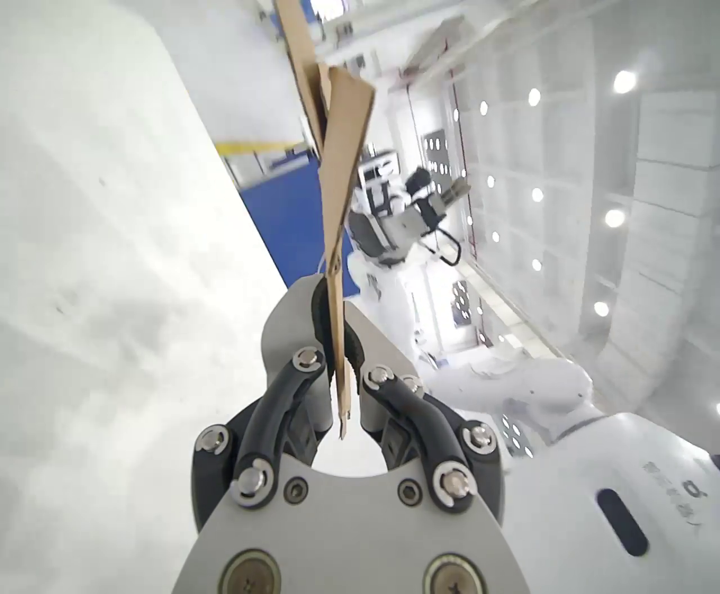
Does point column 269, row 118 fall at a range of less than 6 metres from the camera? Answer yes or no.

Yes

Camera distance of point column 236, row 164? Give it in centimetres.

213.1 centimetres

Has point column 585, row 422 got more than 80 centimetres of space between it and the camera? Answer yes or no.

No

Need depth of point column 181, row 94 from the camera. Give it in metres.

0.427 metres

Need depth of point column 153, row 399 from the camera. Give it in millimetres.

252 millimetres

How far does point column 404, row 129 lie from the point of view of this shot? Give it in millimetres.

8722 millimetres

